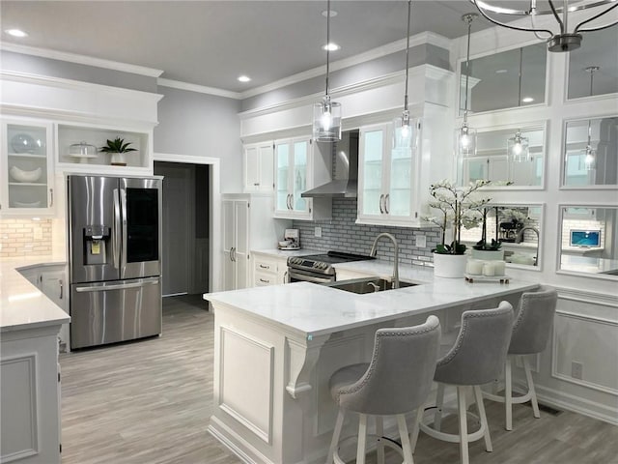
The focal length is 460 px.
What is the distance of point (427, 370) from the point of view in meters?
2.22

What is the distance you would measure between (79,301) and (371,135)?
10.9 ft

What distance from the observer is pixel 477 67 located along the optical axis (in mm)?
4121

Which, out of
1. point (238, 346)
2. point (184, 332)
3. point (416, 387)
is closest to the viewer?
point (416, 387)

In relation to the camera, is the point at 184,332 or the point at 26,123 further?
the point at 184,332

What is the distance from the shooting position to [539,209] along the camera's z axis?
3.68 m

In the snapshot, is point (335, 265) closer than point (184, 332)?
Yes

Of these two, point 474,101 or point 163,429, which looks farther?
point 474,101

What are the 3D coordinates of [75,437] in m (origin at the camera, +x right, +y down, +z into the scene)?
(-1.50, 1.32, 2.97)

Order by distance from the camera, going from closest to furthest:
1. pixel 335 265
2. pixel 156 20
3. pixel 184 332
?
1. pixel 156 20
2. pixel 335 265
3. pixel 184 332

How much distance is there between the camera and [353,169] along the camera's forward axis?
5.20m

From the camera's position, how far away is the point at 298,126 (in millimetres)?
5426

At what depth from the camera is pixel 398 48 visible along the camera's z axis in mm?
4281

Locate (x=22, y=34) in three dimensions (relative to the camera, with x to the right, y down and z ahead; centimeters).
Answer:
(-260, -179, 420)

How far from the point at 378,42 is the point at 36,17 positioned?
2929 millimetres

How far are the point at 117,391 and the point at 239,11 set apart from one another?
124 inches

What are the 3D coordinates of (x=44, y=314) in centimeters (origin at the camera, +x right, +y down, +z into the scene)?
(-130, 41, 228)

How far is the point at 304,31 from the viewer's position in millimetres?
4031

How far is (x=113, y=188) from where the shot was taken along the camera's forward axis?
185 inches

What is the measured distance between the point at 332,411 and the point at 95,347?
316 cm

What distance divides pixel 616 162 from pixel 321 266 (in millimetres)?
2613

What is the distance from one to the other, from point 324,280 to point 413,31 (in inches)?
95.1

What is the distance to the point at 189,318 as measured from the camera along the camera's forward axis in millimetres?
6051
